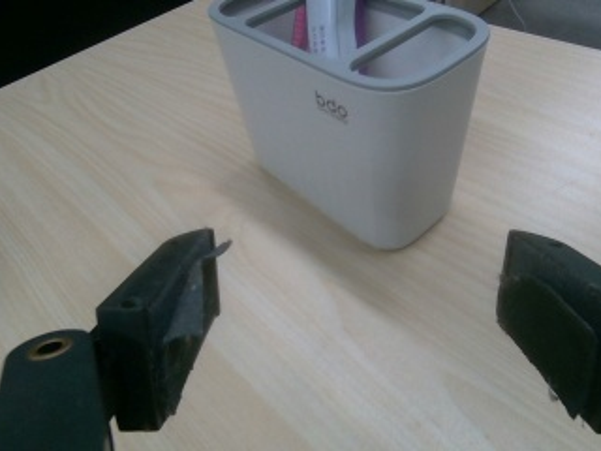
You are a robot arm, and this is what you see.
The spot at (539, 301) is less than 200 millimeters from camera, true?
yes

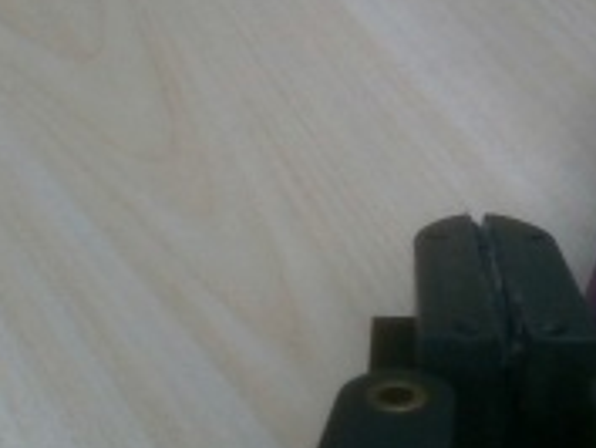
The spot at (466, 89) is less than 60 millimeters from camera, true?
no

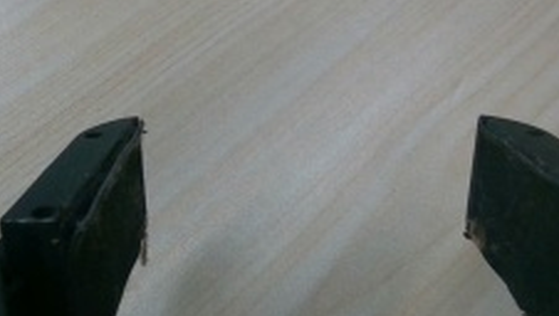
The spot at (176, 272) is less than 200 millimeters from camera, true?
yes

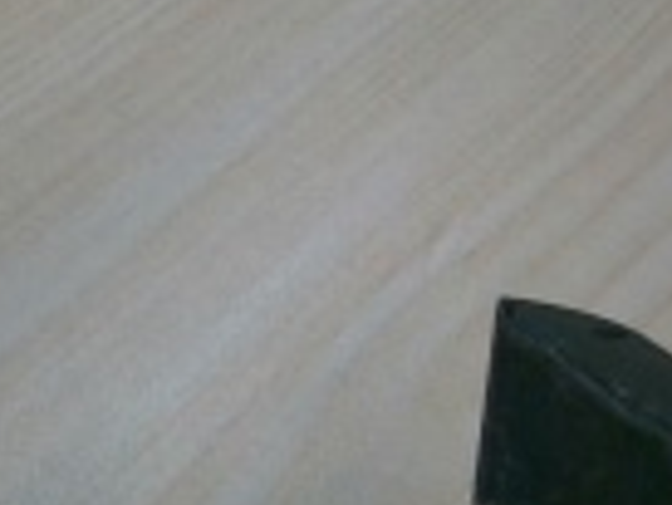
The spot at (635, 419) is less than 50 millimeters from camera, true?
no

